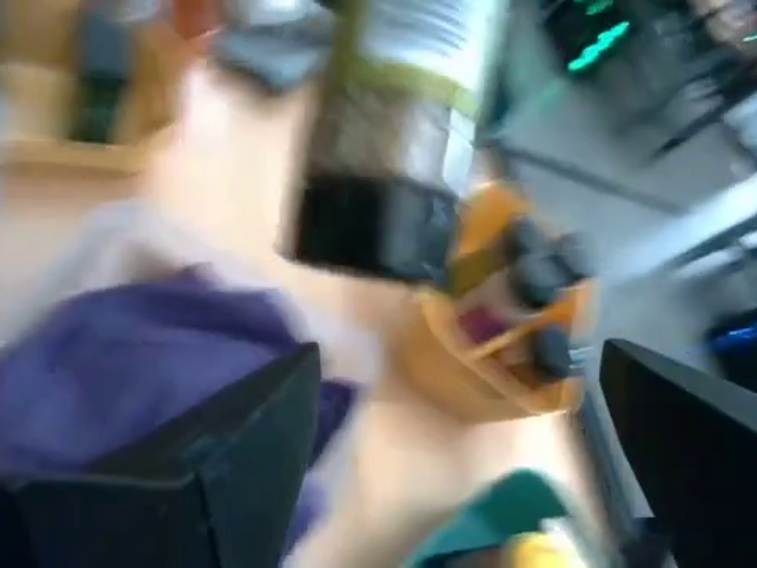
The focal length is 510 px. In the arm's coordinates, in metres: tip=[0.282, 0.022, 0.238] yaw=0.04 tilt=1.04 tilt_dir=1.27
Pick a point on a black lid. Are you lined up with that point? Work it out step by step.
Black lid: pixel (372, 229)
Where the gripper would land if lowered straight down: (198, 529)
Offset right in the picture ≈ -0.021 m (as if seen from straight overhead; perspective puts the point's pixel right of the landing spot)
Offset up in the picture ≈ 0.030 m
Picture right, in the arm's axes = (cos(yaw), sin(yaw)) = (cos(0.04), sin(0.04)) = (0.999, 0.040)
Picture up, in the arm's axes = (-sin(yaw), cos(yaw)) = (-0.040, 0.999)
Move = offset right · picture right + offset up · picture up = -0.021 · (0.999, 0.040) + 0.030 · (-0.040, 0.999) = (-0.022, 0.029) m
Target = tip + move = (0.282, 0.022) + (-0.022, 0.029) = (0.260, 0.051) m
Length of the move = √((-0.022)² + 0.029²) = 0.036 m
Lined up (within 0.02 m)? 0.036 ≥ 0.02, so no
